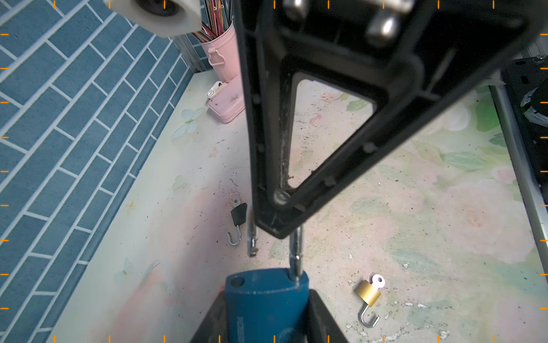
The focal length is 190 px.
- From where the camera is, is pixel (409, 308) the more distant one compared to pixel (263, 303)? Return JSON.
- {"answer": true}
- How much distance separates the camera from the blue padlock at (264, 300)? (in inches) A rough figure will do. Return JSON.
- {"answer_in": 3}
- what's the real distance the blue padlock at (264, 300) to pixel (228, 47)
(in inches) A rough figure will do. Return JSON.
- {"answer_in": 21}
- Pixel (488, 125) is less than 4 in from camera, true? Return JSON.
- {"answer": false}
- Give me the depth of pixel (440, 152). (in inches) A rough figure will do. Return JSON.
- {"answer_in": 11}
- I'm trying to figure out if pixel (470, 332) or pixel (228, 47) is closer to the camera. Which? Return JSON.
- {"answer": "pixel (470, 332)"}
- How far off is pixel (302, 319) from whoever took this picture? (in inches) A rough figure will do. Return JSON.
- {"answer_in": 3}
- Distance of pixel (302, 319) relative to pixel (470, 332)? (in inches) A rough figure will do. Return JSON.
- {"answer_in": 10}
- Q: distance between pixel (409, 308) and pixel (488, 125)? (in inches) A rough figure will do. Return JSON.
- {"answer_in": 11}
